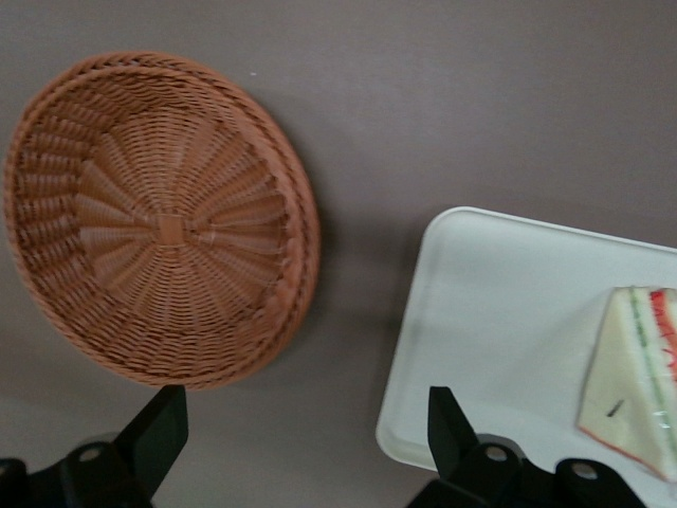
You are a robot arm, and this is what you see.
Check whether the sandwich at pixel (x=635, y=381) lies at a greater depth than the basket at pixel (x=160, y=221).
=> Nope
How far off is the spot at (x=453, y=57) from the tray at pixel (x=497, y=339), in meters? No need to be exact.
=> ~0.25 m
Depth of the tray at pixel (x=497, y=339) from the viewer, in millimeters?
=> About 380 mm.
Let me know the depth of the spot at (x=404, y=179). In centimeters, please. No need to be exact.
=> About 36 cm from the camera.
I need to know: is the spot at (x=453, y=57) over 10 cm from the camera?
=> Yep
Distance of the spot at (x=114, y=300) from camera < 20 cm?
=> Nope
